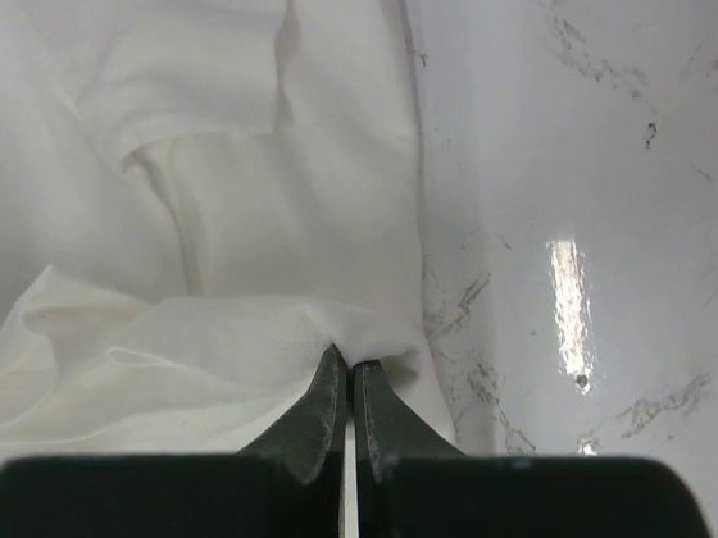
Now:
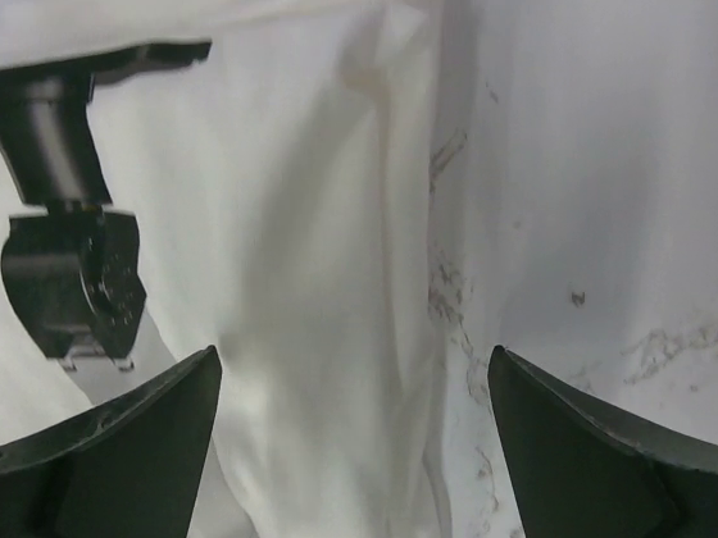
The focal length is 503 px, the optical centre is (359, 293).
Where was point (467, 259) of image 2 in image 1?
[498, 359]
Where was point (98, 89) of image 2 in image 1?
moved
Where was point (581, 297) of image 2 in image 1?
[584, 381]
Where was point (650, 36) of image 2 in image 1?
[614, 205]
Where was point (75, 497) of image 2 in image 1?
on the gripper
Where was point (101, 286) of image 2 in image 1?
moved
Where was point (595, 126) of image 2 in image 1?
[582, 264]
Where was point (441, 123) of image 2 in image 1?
[471, 266]
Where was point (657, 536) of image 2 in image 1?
on the gripper
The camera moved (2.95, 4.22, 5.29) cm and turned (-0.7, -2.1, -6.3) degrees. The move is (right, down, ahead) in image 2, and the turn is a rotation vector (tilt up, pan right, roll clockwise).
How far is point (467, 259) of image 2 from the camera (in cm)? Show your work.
Match in image 1: (498, 359)
Lens distortion: small
Without the rotation = (498, 359) rotated by (0.7, 2.1, 6.3) degrees = (510, 369)
Disparity in y = 369 − 259 = 110 px
Pixels from centre = 369 − 293 = 76 px
Depth = (focal length × move down − pixels from centre × move ahead) / disparity = (503 × 4.22 − 76 × 5.29) / 110 = (2122.66 − 402.04) / 110 = 1720.62 / 110 = 15.6 cm
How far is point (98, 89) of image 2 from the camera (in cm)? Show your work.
Match in image 1: it moved, so can't triangulate
Depth by eye ≈ 15.6 cm
